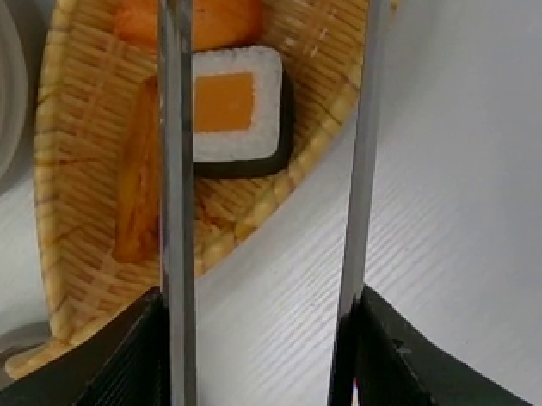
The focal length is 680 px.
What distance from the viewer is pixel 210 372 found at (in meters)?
0.29

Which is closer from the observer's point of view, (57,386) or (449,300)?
(57,386)

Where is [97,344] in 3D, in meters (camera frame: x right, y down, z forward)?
(-0.028, 0.023, 0.109)

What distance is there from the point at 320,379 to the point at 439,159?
0.347ft

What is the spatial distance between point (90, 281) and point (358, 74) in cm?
12.1

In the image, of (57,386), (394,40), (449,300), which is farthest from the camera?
(449,300)

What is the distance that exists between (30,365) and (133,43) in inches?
4.72

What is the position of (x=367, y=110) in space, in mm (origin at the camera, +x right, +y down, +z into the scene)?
(35, -34, 247)

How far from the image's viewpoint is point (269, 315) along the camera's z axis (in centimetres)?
28.3

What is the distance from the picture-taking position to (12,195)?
277 millimetres

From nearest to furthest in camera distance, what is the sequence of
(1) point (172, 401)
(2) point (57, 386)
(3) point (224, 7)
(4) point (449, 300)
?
(2) point (57, 386) → (1) point (172, 401) → (3) point (224, 7) → (4) point (449, 300)

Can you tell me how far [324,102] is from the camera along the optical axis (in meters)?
0.24

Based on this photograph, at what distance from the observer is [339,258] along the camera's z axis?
10.84 inches

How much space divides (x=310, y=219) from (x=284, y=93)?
0.06m

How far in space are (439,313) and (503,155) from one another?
70 millimetres

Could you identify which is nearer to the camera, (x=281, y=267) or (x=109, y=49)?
(x=109, y=49)

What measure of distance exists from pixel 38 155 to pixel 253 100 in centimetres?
7.9

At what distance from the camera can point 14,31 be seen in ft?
0.73

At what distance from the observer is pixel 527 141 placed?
0.850 ft

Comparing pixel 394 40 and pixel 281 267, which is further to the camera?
pixel 281 267

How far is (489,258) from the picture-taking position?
27.1 centimetres

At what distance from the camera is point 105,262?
0.25m

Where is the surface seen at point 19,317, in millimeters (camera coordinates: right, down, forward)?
(-108, 49, 290)
